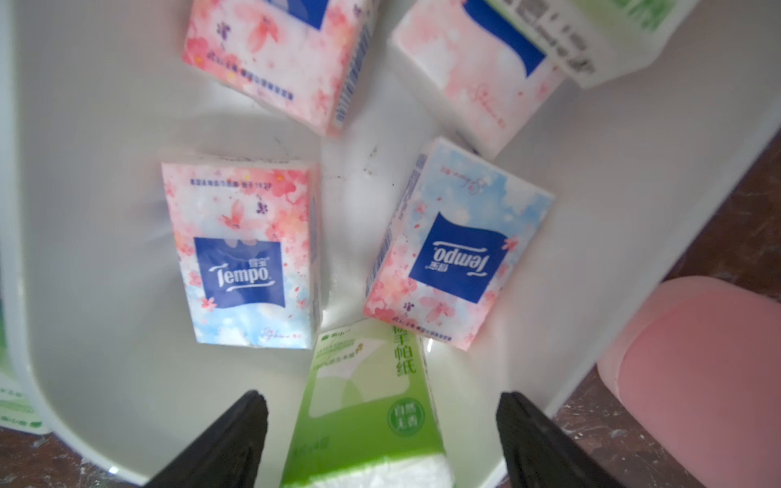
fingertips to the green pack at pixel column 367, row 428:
1.1cm
